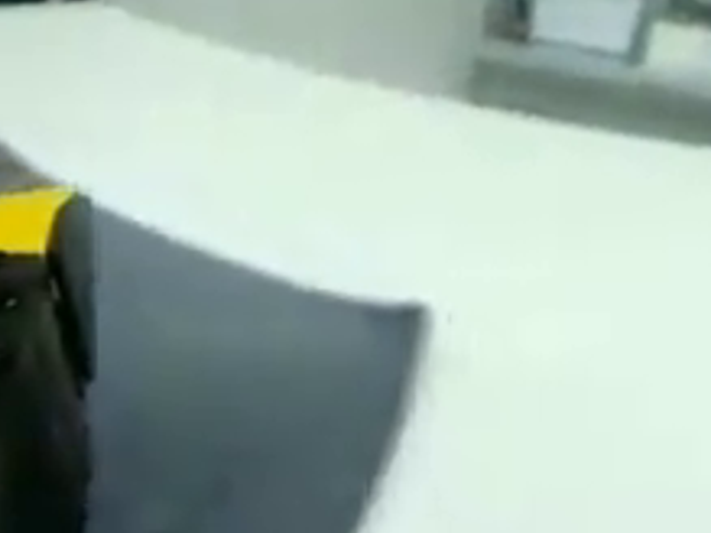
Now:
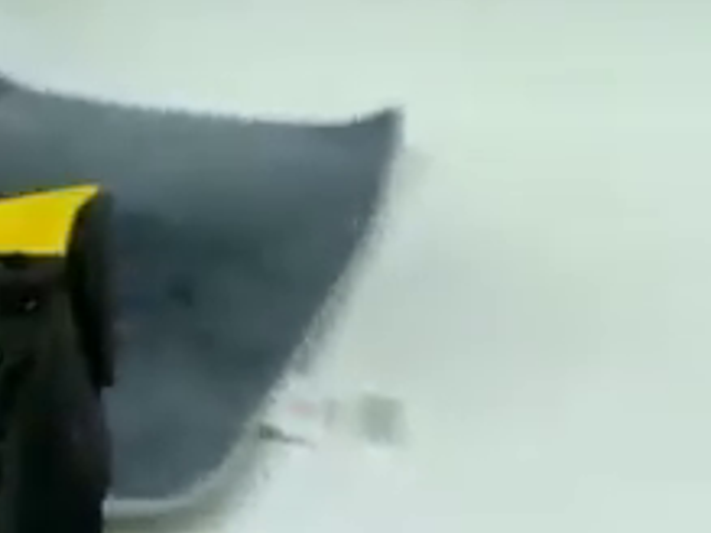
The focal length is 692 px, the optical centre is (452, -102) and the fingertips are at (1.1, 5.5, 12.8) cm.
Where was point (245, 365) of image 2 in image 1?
out of view
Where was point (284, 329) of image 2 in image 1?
out of view
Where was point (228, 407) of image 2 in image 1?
out of view
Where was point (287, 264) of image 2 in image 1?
[313, 468]
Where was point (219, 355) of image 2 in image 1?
out of view
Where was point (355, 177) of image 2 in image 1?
[379, 374]
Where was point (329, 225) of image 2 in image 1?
[355, 432]
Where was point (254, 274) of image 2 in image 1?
[283, 480]
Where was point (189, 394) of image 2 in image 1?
out of view
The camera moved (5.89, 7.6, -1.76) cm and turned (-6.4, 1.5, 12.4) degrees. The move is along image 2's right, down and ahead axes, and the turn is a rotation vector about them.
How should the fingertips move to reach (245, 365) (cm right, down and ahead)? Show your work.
Match in image 1: out of view, so can't triangulate
Depth ≈ 19.2 cm
Right of the camera ≈ -7.2 cm
Down from the camera ≈ 16.2 cm
From the fingertips = (right, down, depth) − fingertips = (-7.2, 16.2, 19.2) − (1.1, 5.5, 12.8) = (-8.3, 10.7, 6.4) cm
If I closed now, would that point be between the fingertips? no
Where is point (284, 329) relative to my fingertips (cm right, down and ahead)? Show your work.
Match in image 1: out of view, so can't triangulate
Depth ≈ 21.8 cm
Right of the camera ≈ -6.4 cm
Down from the camera ≈ 16.2 cm
From the fingertips = (right, down, depth) − fingertips = (-6.4, 16.2, 21.8) − (1.1, 5.5, 12.8) = (-7.5, 10.7, 9.0) cm
If I closed now, would that point be between the fingertips? no
